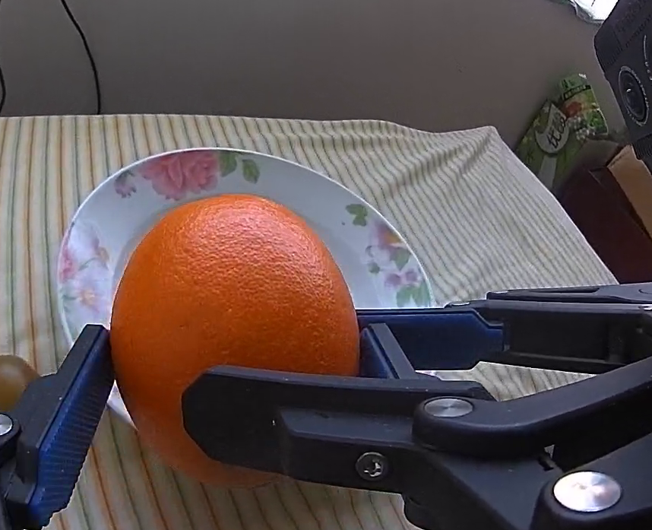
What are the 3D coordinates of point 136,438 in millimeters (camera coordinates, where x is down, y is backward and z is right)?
(70, -164, -71)

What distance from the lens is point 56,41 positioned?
0.347 meters

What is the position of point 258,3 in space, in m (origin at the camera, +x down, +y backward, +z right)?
(-0.266, -0.421, -0.061)

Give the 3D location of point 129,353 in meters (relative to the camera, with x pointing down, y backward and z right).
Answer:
(0.020, -0.094, -0.042)

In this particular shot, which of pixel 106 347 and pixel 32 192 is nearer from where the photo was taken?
pixel 106 347

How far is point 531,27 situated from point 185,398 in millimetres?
749

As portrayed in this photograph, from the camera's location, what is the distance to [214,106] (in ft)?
1.645

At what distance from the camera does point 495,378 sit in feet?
0.829

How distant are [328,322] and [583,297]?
0.073m

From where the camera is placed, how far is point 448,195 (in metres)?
0.366

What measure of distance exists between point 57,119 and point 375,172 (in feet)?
0.755

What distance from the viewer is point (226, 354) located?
0.090 m

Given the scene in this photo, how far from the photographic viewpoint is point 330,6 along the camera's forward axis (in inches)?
18.07

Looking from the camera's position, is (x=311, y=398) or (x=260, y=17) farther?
(x=260, y=17)

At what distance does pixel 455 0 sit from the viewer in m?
0.521

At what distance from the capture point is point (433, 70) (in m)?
0.604

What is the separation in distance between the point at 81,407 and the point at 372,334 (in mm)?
70

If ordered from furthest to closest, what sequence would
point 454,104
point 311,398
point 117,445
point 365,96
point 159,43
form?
1. point 454,104
2. point 365,96
3. point 159,43
4. point 117,445
5. point 311,398

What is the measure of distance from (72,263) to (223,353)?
0.367 feet

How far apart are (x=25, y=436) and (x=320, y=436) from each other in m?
0.050

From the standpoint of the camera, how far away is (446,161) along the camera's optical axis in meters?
0.394

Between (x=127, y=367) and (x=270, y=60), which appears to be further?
(x=270, y=60)

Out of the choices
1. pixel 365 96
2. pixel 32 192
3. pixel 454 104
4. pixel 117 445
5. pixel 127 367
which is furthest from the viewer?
pixel 454 104
